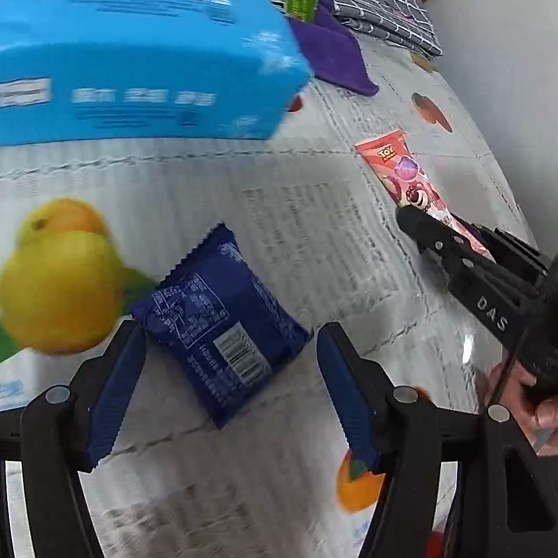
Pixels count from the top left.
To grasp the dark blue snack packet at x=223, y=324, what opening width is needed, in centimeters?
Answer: 4.1
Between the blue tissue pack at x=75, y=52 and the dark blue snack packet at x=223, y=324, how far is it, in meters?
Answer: 0.116
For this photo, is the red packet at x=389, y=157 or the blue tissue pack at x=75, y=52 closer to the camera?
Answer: blue tissue pack
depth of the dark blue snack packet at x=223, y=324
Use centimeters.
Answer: 11.8
